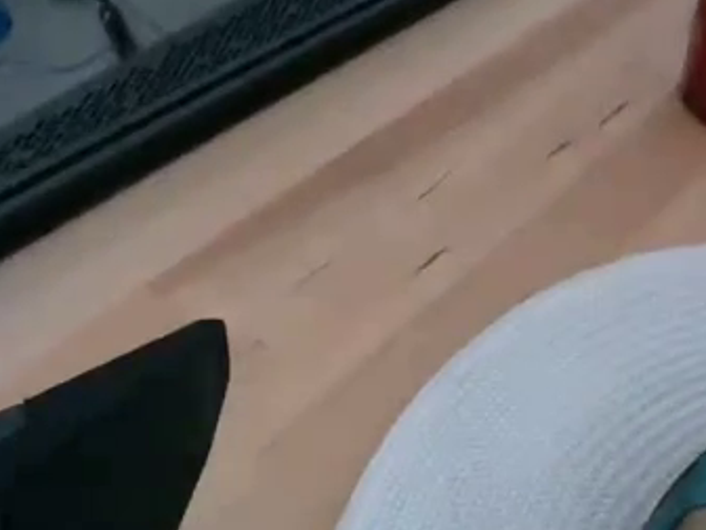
Input: Find the depth of pixel (19, 83). Give it in millimeters. A rough figure will do.
Output: 1774 mm
Input: Camera distance of pixel (398, 451) (millimeters)? A rough figure will do.
Output: 236 mm
Input: What's the distance to pixel (425, 57) from the camera position (millimeters)? A rough figure will do.
Output: 377 mm
Input: Find the distance between pixel (238, 236) and the camera. Give it in millimeters. A rough figure will do.
Output: 302 mm
Input: Give the 3D distance separating pixel (425, 57) and pixel (238, 236). Give it in millimeters. A rough figure will do.
Output: 157 mm
